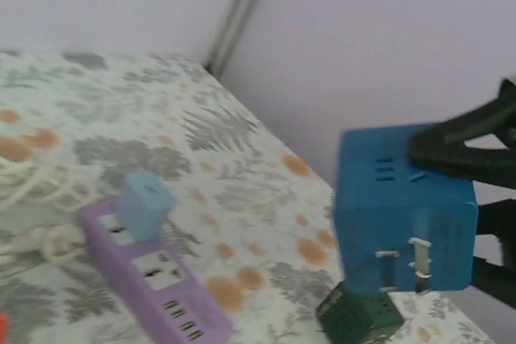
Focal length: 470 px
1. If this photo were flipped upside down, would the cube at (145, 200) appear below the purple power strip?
Yes.
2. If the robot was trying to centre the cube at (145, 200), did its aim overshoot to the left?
No.
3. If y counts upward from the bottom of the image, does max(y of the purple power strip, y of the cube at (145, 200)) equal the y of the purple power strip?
No.
